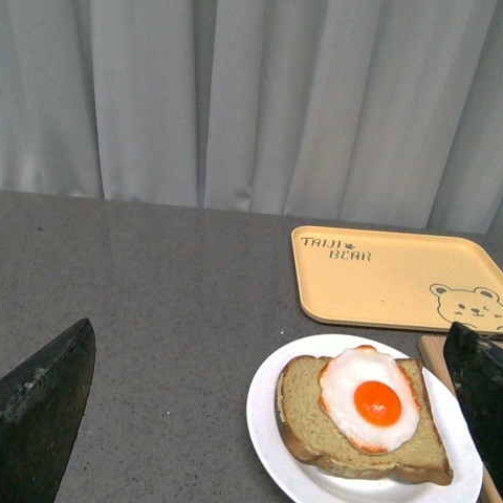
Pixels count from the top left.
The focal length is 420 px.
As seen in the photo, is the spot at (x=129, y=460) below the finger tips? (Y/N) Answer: Y
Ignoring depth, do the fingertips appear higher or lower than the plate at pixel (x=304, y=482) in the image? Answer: higher
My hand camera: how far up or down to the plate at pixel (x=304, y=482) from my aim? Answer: down 0.247 m
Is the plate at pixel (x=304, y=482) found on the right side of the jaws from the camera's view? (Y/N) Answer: Y
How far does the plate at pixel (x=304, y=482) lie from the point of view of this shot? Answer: 0.324 m
